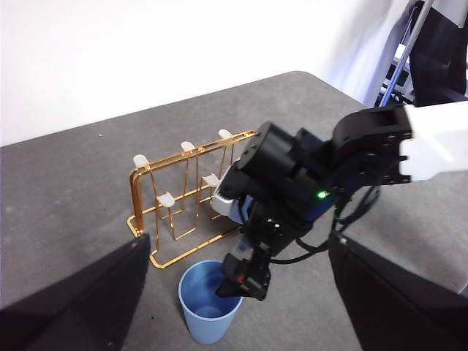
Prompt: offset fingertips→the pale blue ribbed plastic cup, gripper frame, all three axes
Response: Left 3.2 cm, down 24.6 cm, forward 21.0 cm.

